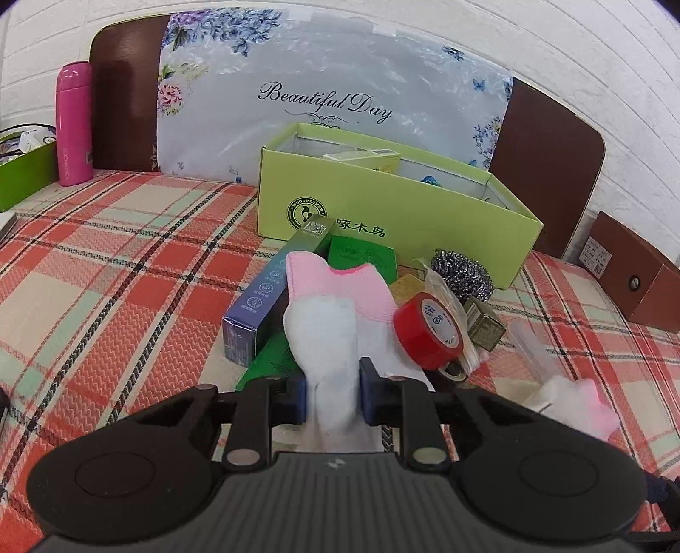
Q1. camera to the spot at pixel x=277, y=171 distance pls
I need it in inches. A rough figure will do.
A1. 10 in

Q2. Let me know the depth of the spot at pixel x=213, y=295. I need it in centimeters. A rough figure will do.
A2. 23 cm

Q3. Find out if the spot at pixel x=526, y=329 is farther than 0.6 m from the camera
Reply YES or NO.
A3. NO

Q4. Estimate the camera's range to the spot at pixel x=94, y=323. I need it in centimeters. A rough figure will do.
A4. 18 cm

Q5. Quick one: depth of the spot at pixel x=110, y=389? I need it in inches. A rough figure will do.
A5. 6 in

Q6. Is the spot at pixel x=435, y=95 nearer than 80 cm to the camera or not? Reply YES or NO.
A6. YES

